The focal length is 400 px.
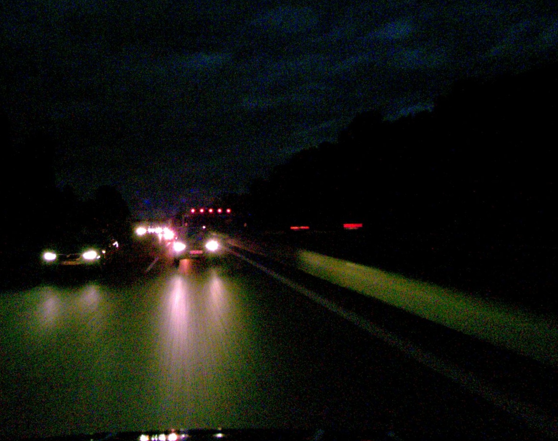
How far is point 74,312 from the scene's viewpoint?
23.6 feet

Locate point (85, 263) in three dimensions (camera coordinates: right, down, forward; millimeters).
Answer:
(-6124, 1375, 11926)

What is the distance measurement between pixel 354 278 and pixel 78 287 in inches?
283

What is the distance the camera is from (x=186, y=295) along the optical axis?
30.0 ft

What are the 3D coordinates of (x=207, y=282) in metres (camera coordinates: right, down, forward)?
(-2.01, 1.77, 11.40)

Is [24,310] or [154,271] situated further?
[154,271]

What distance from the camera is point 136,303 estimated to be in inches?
323

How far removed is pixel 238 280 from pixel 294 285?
1.74m

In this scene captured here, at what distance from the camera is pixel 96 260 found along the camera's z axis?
1212cm

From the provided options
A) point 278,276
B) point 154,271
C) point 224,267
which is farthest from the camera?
point 224,267

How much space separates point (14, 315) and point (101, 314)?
5.80ft

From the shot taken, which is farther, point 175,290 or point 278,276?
point 278,276

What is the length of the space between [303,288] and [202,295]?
2.54 metres

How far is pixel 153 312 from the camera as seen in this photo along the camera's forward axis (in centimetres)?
735

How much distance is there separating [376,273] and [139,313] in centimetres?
467

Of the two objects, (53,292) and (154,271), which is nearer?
(53,292)

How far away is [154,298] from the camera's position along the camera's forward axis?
29.1 ft

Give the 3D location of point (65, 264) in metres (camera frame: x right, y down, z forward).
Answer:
(-6.72, 1.41, 11.75)

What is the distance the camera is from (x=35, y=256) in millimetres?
21155

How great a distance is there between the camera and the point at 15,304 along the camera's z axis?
7.85 metres

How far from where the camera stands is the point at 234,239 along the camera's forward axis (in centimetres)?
3018

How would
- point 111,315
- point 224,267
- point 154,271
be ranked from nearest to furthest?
1. point 111,315
2. point 154,271
3. point 224,267

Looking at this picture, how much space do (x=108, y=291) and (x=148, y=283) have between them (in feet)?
5.10
